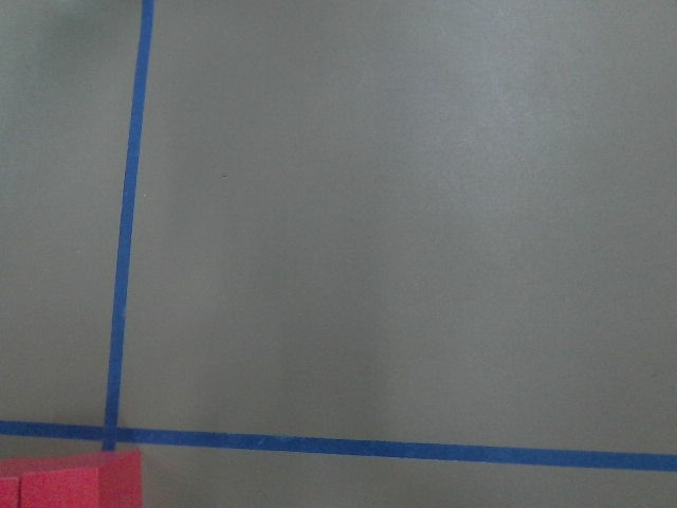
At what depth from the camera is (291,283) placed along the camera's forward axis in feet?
1.155

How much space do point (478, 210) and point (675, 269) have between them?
0.439ft

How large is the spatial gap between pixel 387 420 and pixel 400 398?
17 mm

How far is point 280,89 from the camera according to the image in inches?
14.74

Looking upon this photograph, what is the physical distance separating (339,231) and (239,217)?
0.075 m

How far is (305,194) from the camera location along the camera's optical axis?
360mm

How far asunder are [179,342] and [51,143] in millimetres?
194

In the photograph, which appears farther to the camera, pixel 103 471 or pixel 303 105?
pixel 303 105

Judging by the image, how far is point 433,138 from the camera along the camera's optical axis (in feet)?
1.166

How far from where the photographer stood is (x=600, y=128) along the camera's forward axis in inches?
13.48

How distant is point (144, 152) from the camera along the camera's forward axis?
380 mm

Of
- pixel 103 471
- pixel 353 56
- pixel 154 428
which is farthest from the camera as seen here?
pixel 353 56

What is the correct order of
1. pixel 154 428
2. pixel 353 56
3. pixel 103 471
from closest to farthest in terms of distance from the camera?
1. pixel 103 471
2. pixel 154 428
3. pixel 353 56

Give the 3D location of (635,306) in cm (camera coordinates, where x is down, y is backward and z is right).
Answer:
(3.6, -32.3, 19.7)

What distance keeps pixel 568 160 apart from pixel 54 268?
0.388 m

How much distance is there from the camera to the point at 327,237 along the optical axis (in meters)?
0.354

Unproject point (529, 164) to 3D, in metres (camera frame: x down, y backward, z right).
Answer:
(-0.062, -0.345, 0.135)

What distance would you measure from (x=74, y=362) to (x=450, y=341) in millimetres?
274

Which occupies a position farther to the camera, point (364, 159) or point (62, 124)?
point (62, 124)

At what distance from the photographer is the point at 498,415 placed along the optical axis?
1.061 feet

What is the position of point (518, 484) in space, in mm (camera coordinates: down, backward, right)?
(151, -316, 117)

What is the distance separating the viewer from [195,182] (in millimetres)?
371
